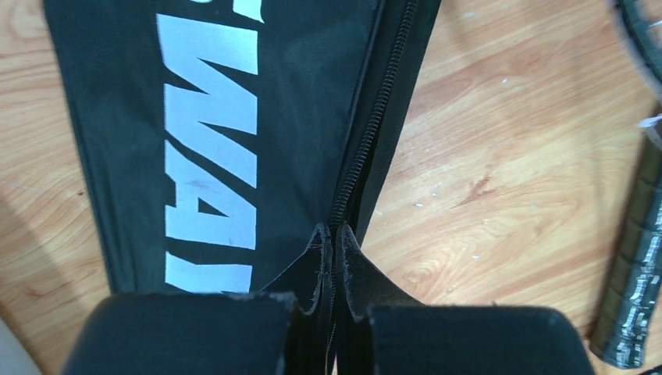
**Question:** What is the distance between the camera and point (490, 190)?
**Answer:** The camera is 0.200 m from point (490, 190).

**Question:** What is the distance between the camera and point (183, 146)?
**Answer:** The camera is 0.169 m from point (183, 146).

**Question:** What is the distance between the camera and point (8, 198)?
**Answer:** The camera is 0.171 m from point (8, 198).

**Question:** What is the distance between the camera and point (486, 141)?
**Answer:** The camera is 0.191 m from point (486, 141).

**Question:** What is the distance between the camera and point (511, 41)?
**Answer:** The camera is 0.177 m from point (511, 41).

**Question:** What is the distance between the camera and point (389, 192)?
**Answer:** The camera is 0.193 m from point (389, 192).

